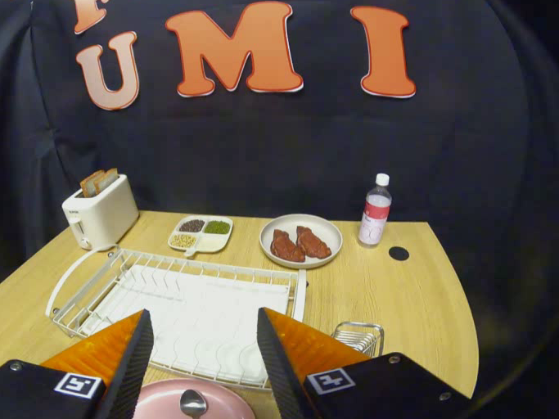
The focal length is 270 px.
> what depth is pixel (220,202) at
Measure in centimeters. Tell me briefly.
83.1 centimetres, roughly.
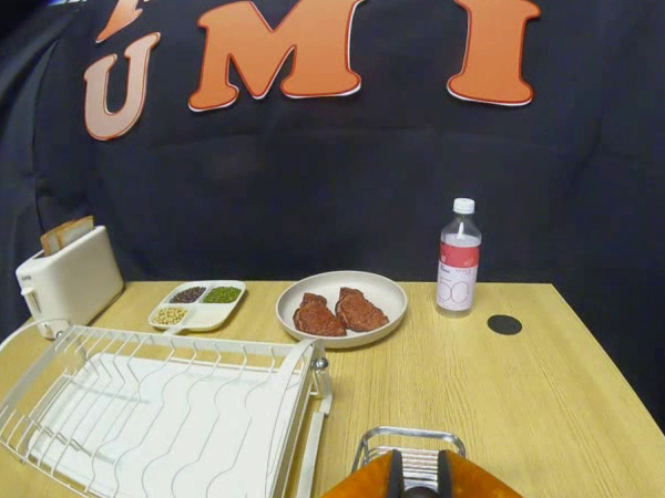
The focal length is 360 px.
> what depth is pixel (476,53) at
Measure in centimeters. Tell me briefly.
49.1 centimetres, roughly.
